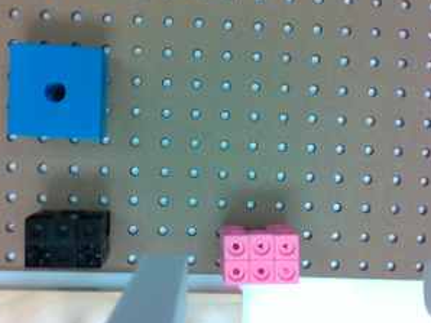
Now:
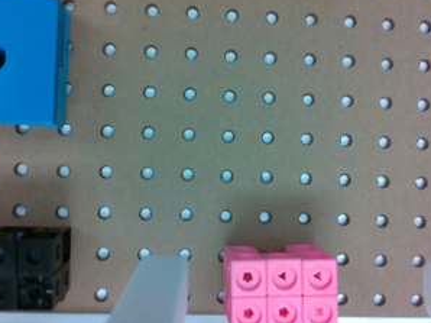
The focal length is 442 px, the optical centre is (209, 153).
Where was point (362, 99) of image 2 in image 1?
[323, 117]
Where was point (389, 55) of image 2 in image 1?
[345, 84]
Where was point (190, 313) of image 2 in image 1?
[195, 273]
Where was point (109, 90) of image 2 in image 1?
[136, 111]
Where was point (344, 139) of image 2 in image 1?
[310, 147]
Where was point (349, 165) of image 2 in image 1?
[313, 167]
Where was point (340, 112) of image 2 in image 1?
[307, 127]
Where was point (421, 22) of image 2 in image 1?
[370, 58]
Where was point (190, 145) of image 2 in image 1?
[195, 152]
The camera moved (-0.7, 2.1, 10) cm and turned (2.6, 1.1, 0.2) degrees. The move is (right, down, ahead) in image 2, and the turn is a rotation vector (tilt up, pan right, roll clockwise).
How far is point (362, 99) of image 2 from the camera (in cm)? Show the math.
Same point in image 1: (323, 117)
Lens distortion: small
Corrected for the turn = (323, 117) rotated by (-2.6, -1.1, -0.2) degrees = (314, 137)
Disparity in x = 314 − 362 = -48 px
Pixels from centre = 314 − 209 = 105 px
Depth = (focal length × move right − pixels from centre × move ahead) / disparity = (442 × (-0.7) − 105 × 10) / (-48) = (-309.4 − 1050) / (-48) = -1359.4 / (-48) = 28.3 cm
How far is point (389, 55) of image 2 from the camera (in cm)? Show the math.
Same point in image 1: (345, 84)
Lens distortion: small
Corrected for the turn = (345, 84) rotated by (-2.6, -1.1, -0.2) degrees = (335, 104)
Disparity in x = 335 − 389 = -54 px
Pixels from centre = 335 − 209 = 126 px
Depth = (focal length × move right − pixels from centre × move ahead) / disparity = (442 × (-0.7) − 126 × 10) / (-54) = (-309.4 − 1260) / (-54) = -1569.4 / (-54) = 29.1 cm
